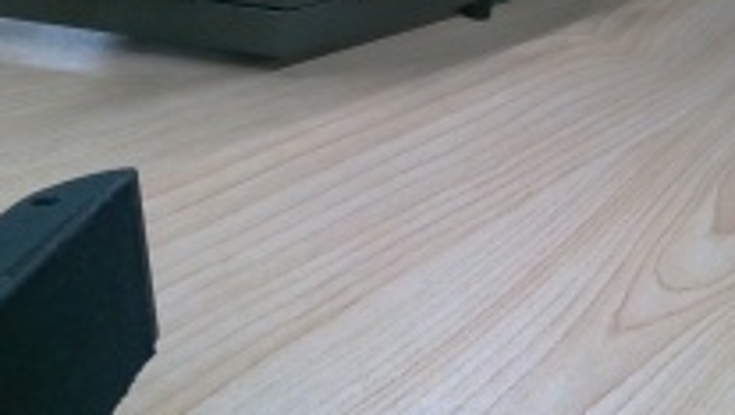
pixel <349, 253> observed depth ... 24.8 cm
camera depth of pixel <260, 12> ... 31.3 cm
pixel <562, 303> vs pixel <594, 83> nearer camera ... pixel <562, 303>
pixel <584, 172> observed depth ... 29.8 cm
closer one (pixel <83, 33>, pixel <193, 285>) ... pixel <193, 285>
